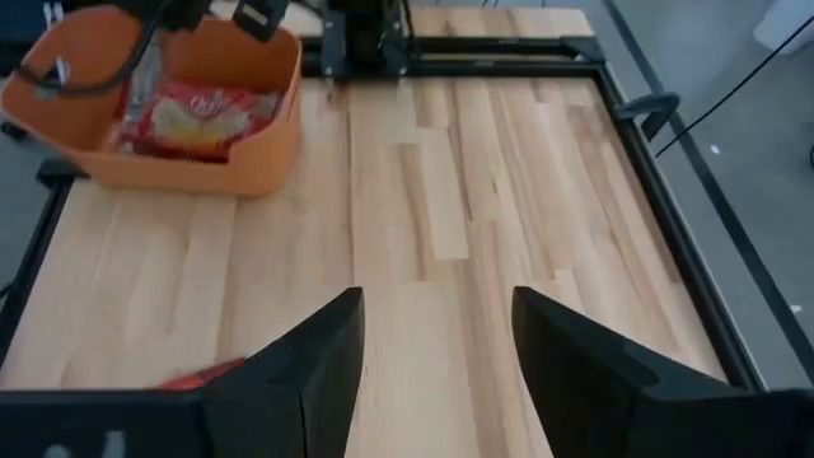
1. Distance of the popcorn bag at (210, 141) from the lens? Say it as you would aloud.
forty-six centimetres
2. Determine if the popcorn bag at (210, 141) is positioned left of the end effector. Yes or no?
yes
